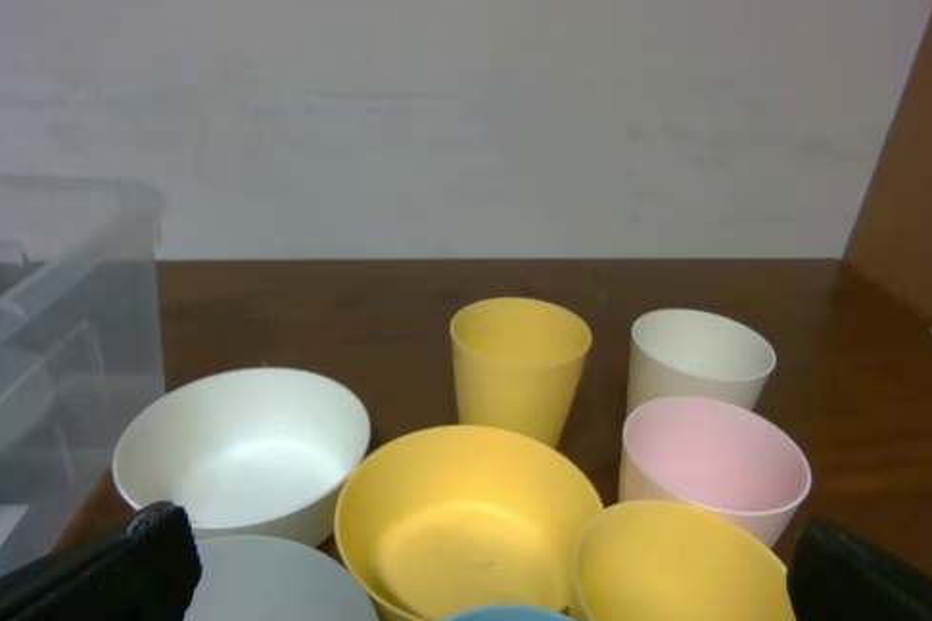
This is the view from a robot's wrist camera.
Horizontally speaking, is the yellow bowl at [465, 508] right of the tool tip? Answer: no
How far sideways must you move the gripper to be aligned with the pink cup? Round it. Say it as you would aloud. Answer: eleven centimetres to the right
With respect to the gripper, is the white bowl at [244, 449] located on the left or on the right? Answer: left
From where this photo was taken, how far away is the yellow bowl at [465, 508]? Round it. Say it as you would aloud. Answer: thirty-three centimetres
